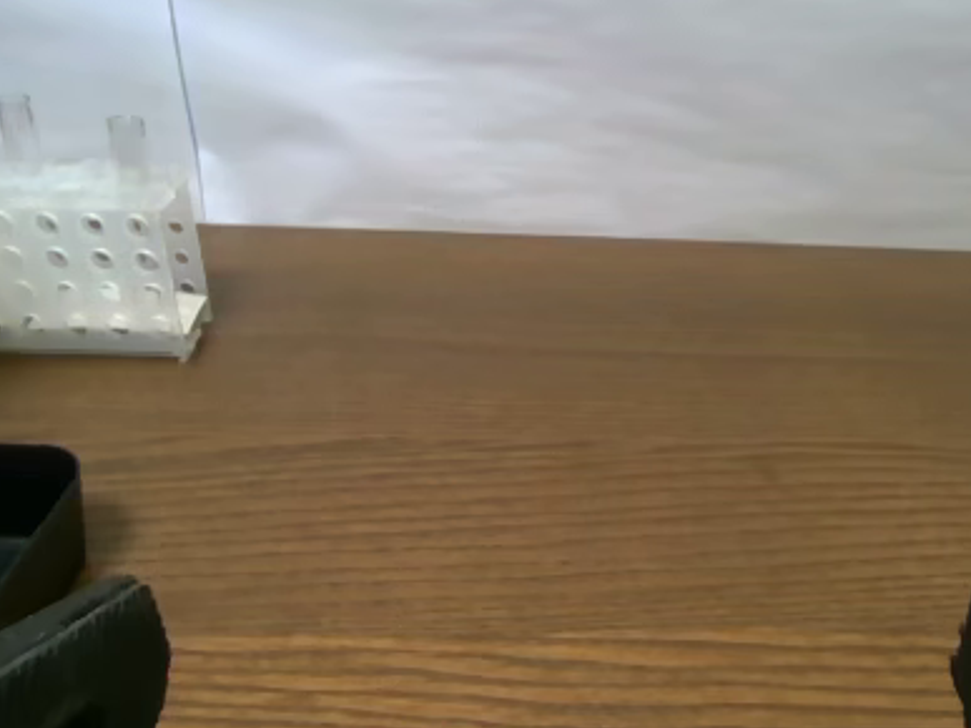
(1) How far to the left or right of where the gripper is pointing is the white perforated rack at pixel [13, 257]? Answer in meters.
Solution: left by 0.303
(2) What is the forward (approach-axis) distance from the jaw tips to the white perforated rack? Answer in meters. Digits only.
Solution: 0.298
